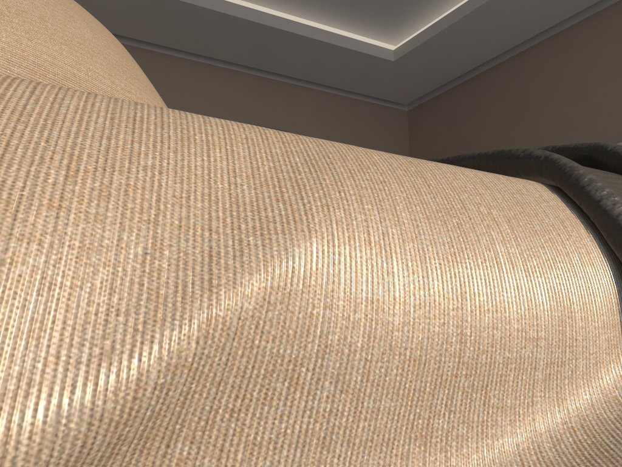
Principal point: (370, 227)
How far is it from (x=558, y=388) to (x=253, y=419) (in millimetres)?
189

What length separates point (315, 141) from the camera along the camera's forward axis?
1.11 ft

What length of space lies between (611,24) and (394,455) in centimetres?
364

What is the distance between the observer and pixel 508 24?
3.49m

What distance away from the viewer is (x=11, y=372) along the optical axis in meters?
0.17

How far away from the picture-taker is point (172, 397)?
0.20m

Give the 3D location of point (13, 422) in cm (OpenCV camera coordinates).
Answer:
(-11, 6, 17)

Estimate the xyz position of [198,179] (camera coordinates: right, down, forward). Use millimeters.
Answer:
(-82, -23, 255)

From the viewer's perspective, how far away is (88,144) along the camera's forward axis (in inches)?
9.3

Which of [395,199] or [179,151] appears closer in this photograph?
[179,151]

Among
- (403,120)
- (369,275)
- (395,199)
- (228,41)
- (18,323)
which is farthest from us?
(403,120)

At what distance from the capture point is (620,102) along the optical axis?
10.4 feet

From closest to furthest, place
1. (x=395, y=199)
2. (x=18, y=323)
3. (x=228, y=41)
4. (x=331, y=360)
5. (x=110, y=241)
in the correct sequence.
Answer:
(x=18, y=323)
(x=110, y=241)
(x=331, y=360)
(x=395, y=199)
(x=228, y=41)

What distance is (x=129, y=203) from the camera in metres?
0.22

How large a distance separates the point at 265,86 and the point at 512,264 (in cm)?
399

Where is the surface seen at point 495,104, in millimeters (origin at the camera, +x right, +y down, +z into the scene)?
(925, -911, 3932)

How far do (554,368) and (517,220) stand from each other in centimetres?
10

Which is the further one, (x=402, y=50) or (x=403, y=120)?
(x=403, y=120)

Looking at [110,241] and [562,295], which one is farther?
[562,295]

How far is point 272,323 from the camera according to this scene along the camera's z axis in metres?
0.23

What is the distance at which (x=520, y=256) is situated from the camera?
34cm

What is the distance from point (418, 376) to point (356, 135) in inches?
165

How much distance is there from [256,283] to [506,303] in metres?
0.16
